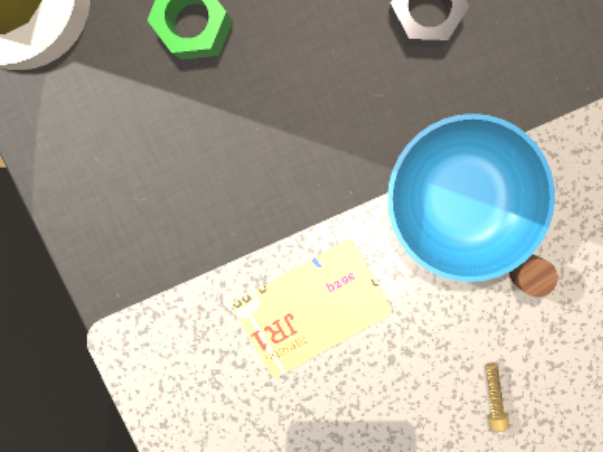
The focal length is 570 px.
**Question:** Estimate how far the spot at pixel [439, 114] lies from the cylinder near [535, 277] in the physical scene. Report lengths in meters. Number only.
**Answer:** 0.113

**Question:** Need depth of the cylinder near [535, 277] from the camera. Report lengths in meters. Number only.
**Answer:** 0.323

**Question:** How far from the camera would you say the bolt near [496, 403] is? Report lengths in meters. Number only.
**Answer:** 0.343

